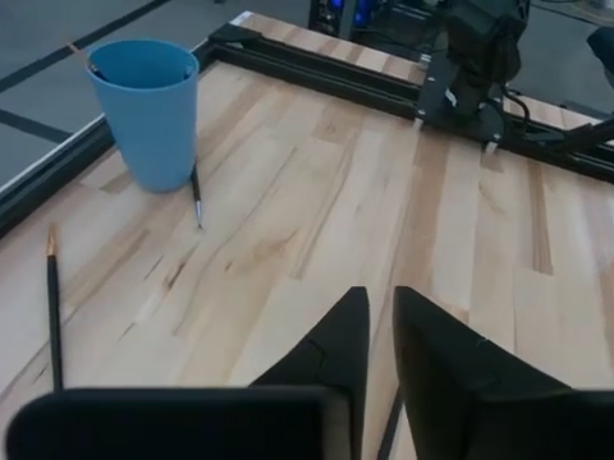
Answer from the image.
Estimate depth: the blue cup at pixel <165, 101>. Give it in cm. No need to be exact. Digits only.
33
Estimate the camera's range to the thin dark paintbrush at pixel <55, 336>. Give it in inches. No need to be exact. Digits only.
12
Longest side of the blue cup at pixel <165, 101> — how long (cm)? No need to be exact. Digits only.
13
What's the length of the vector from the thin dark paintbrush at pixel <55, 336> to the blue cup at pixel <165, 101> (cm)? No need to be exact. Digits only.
19
